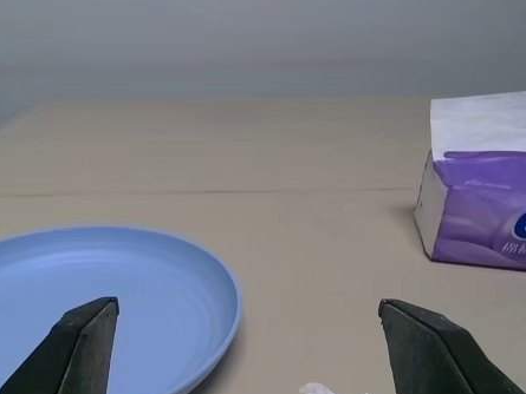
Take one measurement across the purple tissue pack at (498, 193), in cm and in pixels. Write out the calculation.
Actual span ≈ 12.4 cm
Endpoints: (498, 96), (498, 267)
Apparent span = 267 - 96 = 171 px
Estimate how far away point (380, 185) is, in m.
0.477
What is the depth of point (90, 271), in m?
0.312
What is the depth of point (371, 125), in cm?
73.3
